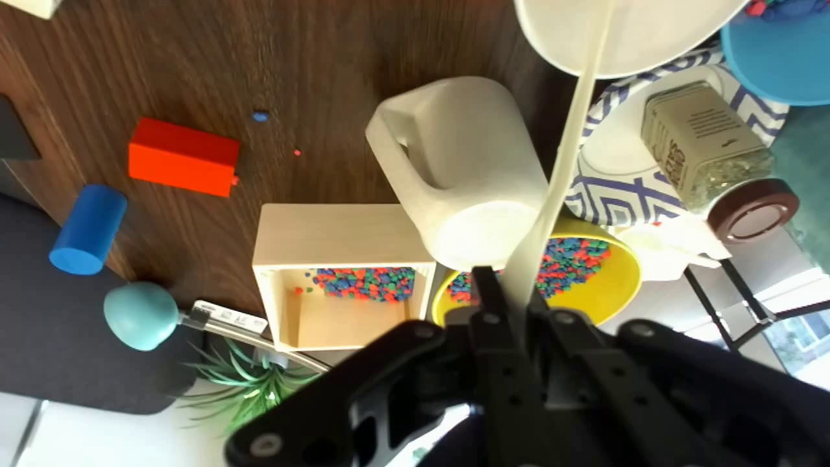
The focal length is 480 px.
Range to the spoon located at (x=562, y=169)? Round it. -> ~17 centimeters
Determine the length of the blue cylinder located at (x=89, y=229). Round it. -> ~7 centimeters
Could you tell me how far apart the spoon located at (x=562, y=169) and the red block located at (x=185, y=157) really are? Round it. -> ~24 centimeters
